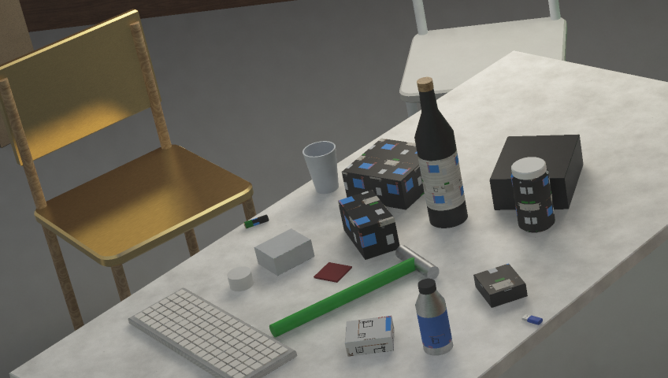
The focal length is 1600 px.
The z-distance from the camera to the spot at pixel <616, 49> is 18ft.
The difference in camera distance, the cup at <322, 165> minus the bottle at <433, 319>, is 2ft.
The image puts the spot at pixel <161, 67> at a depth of 19ft.
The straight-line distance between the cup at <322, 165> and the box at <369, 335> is 2ft.
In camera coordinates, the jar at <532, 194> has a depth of 10ft.
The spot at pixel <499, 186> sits 10ft from the camera.
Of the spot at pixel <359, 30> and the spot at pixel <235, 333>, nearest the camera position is the spot at pixel <235, 333>.
